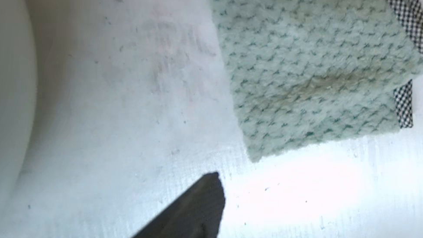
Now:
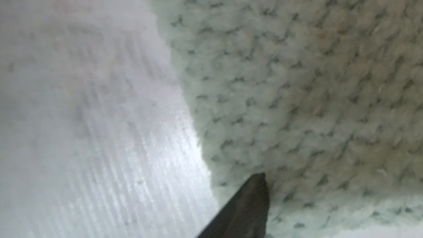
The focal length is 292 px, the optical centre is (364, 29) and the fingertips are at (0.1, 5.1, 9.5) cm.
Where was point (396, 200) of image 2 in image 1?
[337, 104]
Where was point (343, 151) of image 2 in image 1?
[308, 83]
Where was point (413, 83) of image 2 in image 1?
[345, 42]
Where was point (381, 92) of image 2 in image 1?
[328, 48]
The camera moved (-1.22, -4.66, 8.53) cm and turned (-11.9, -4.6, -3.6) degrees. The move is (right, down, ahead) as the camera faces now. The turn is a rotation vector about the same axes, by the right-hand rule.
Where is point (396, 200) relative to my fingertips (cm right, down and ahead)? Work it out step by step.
Same point in image 1: (337, 104)
Lens distortion: small
Corrected for the turn = (337, 104) rotated by (11.9, 4.6, 3.6) degrees = (358, 41)
Shift in y = 41 - 200 = -159 px
Pixels from centre = 41 - 29 = 12 px
Depth = (focal length × move down - pixels from centre × move ahead) / shift = (292 × (-4.66) - 12 × 8.53) / (-159) = (-1360.72 - 102.36) / (-159) = -1463.08 / (-159) = 9.2 cm
Right of the camera ≈ 1.0 cm
Down from the camera ≈ 5.0 cm
From the fingertips = (right, down, depth) - fingertips = (1.0, 5.0, 9.2) - (0.1, 5.1, 9.5) = (0.9, -0.1, -0.3) cm
Between the fingers? yes
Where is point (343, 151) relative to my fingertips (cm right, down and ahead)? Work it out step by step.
Same point in image 1: (308, 83)
Lens distortion: small
Corrected for the turn = (308, 83) rotated by (11.9, 4.6, 3.6) degrees = (331, 19)
Shift in y = 19 - 151 = -132 px
Pixels from centre = 19 - 29 = -10 px
Depth = (focal length × move down - pixels from centre × move ahead) / shift = (292 × (-4.66) - (-10) × 8.53) / (-132) = (-1360.72 - (-85.3)) / (-132) = -1275.42 / (-132) = 9.7 cm
Right of the camera ≈ -0.7 cm
Down from the camera ≈ 3.8 cm
From the fingertips = (right, down, depth) - fingertips = (-0.7, 3.8, 9.7) - (0.1, 5.1, 9.5) = (-0.8, -1.3, 0.2) cm
Between the fingers? maybe
